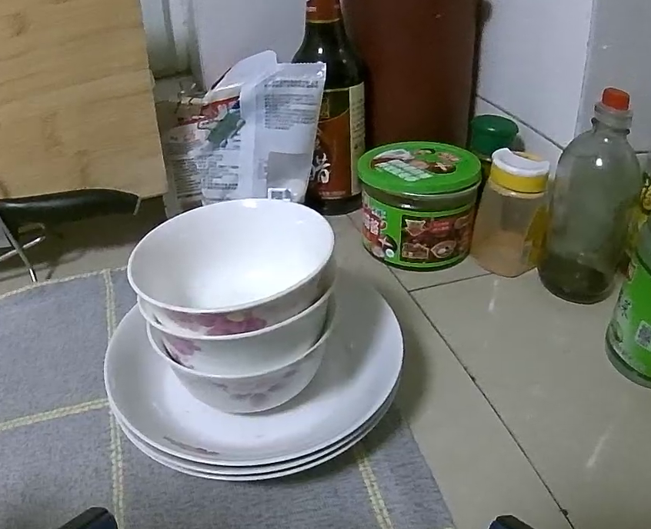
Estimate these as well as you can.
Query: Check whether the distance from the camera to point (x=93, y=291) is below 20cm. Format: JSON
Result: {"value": false}
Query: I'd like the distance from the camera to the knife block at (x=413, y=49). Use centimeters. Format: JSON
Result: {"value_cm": 48.4}
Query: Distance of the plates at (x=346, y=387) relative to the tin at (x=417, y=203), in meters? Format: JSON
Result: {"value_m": 0.160}
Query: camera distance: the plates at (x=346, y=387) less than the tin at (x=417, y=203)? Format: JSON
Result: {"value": true}
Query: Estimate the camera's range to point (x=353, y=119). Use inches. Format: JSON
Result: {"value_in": 19.6}
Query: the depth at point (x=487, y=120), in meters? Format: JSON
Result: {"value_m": 0.472}
